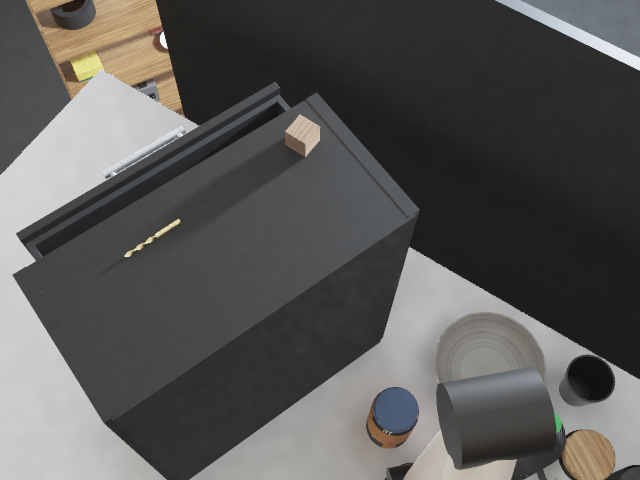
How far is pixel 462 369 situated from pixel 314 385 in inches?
10.17

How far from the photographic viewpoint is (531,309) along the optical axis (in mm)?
1829

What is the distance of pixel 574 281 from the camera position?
1.620 meters

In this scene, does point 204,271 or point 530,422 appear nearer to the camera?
point 530,422

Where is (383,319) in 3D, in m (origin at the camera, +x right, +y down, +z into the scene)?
(0.101, 0.127, 1.252)

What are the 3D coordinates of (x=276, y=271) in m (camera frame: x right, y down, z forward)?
(-0.050, 0.036, 0.896)

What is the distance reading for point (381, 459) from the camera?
129.2 centimetres

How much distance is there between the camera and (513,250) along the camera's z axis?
1.661 meters

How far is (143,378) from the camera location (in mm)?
841

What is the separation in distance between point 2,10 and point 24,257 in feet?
5.291

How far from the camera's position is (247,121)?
3.360ft

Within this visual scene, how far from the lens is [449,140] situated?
4.828 feet

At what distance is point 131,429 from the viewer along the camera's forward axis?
2.896 feet

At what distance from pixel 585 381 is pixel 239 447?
0.598 meters

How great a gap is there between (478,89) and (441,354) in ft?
1.478

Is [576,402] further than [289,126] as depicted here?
Yes

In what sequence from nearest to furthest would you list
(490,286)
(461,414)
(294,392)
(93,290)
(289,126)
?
(461,414), (93,290), (289,126), (294,392), (490,286)
